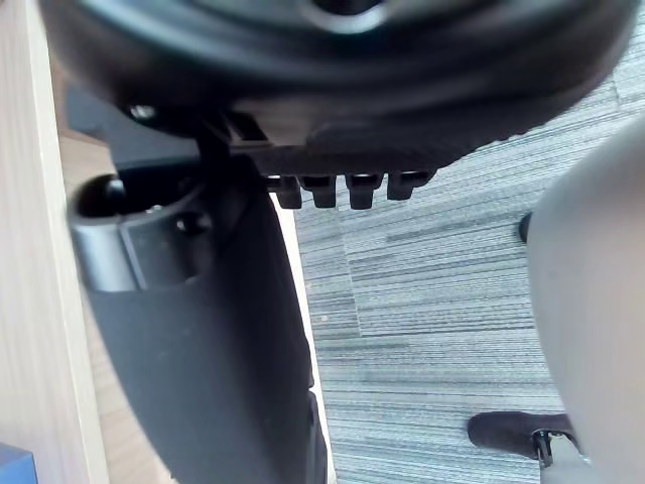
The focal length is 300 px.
does point (x=42, y=219) exceed 6 inches in distance from the camera Yes
Find how much deeper point (x=318, y=267) is than point (x=53, y=295) in this image. Use inches. 15.4 inches
Estimate how far from the lens point (x=73, y=115) is. Use inches. 2.0 inches
Estimate the distance between the camera and point (x=338, y=354). Use inches. 26.5 inches
distance camera point (x=418, y=436)
Use inches. 23.8 inches
How far from the camera would you say point (x=332, y=415) is? Use inches. 26.8 inches
